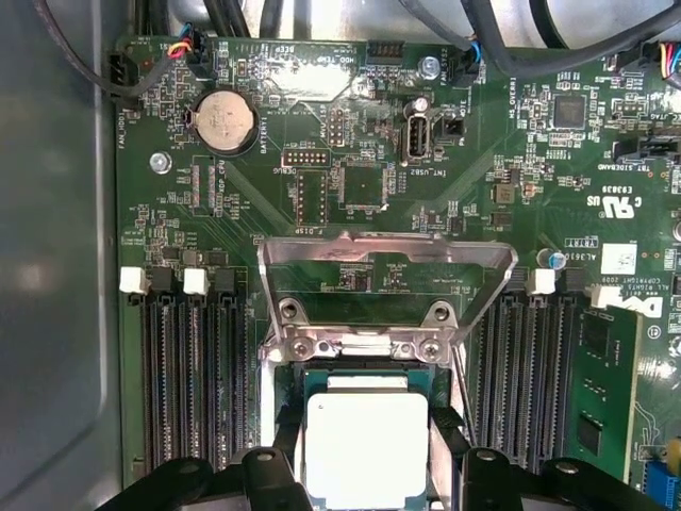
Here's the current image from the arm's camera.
Query: Estimate the true distance between the cpu seen at (367,448) and the point at (643,454).
Result: Approximately 4.4in.
Query: What is the distance between the camera and the point at (63,435)?
Result: Approximately 5.0in.
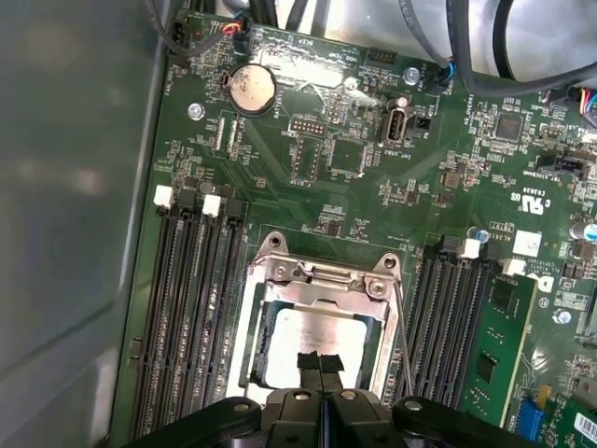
Query: Estimate the true distance between the metal-framed socket seen at (322,281) and the green memory stick seen at (490,358).
Result: Approximately 3.3in.
Query: What is the distance between the camera and the metal-framed socket seen at (322,281)?
Result: Approximately 6.8in.
